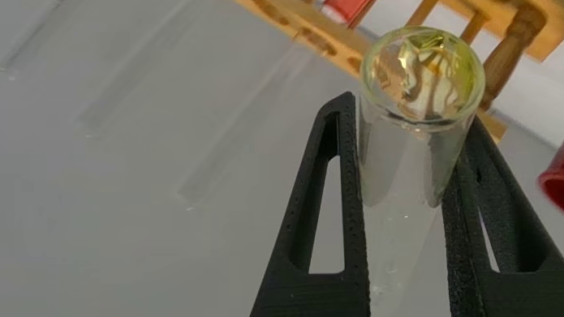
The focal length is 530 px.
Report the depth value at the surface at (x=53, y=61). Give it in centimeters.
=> 49.0
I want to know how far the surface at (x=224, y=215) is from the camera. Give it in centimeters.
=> 45.2
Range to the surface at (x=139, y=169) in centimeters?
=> 46.7
